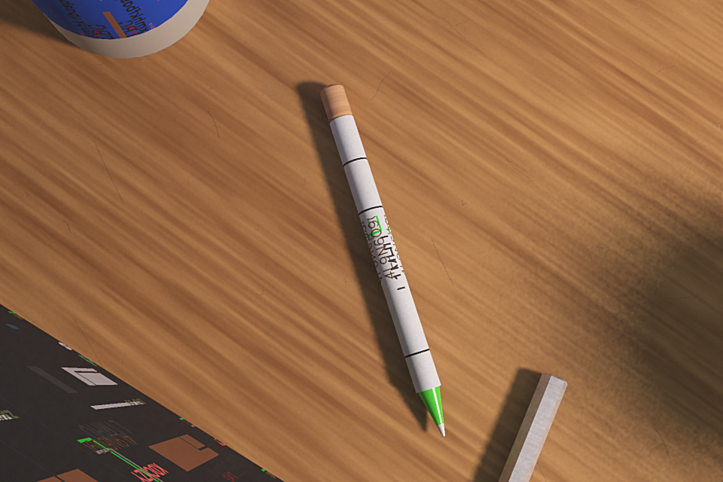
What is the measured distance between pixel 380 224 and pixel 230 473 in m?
0.08

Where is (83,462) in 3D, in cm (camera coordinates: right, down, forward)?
(-4.7, 3.7, 14.2)

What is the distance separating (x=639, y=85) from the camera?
26.0cm

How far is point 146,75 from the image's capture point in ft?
0.85

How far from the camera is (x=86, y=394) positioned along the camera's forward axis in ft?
0.64

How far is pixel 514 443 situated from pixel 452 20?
0.428 ft

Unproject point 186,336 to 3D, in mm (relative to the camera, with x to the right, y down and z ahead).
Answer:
(-52, 28, 247)

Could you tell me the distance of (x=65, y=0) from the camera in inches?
8.72

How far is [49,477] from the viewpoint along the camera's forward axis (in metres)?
0.12

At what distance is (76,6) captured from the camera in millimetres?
225

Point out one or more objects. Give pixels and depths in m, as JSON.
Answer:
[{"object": "pen", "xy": [383, 251], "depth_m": 0.244}]

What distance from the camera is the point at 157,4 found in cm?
23.6

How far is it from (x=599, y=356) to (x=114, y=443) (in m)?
0.14

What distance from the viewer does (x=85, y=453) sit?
0.15m

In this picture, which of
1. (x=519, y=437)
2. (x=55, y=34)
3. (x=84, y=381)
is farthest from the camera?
(x=55, y=34)

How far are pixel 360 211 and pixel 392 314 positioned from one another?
3.2 cm

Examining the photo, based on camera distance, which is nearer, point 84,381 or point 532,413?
point 84,381

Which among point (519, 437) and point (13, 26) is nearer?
point (519, 437)
